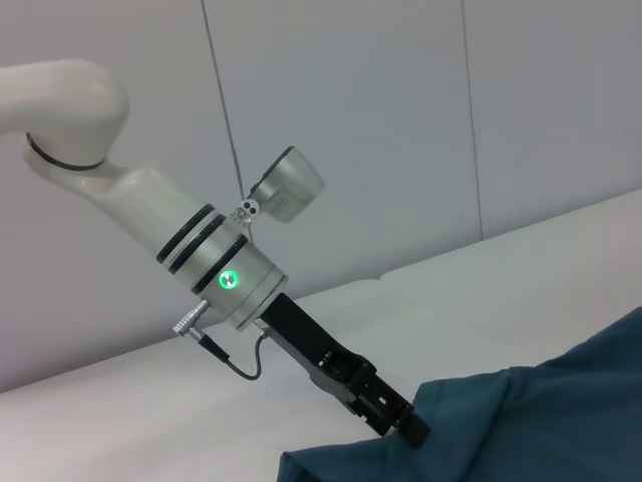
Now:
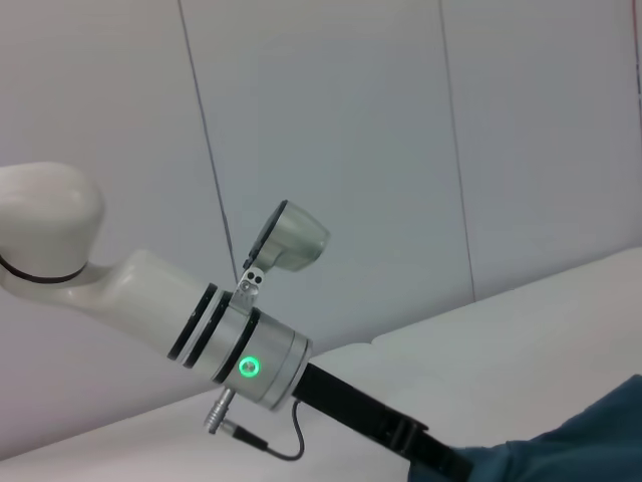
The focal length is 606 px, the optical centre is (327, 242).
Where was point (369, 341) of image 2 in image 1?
[377, 278]
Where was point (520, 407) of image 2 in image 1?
[524, 337]
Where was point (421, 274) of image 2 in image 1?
[430, 213]
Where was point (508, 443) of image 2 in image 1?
[511, 368]
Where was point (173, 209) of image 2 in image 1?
[183, 143]
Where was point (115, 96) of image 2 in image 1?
[124, 26]
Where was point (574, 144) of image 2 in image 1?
[588, 81]
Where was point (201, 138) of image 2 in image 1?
[210, 70]
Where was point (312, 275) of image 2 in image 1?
[321, 212]
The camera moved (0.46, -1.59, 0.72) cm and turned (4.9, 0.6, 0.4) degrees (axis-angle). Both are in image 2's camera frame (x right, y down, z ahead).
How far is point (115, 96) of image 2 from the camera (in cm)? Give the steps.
Same point in image 1: (124, 26)
Lens distortion: small
With the camera's turn undone = (124, 26) rotated by (-4.9, -0.6, -0.4) degrees = (121, 84)
Shift in y = 84 - 96 = -12 px
Pixels from centre = 84 - 242 = -158 px
Depth = (focal length × move down - pixels from centre × move ahead) / shift = (606 × (-1.59) - (-158) × 0.72) / (-12) = (-963.54 - (-113.76)) / (-12) = -849.78 / (-12) = 70.8 cm
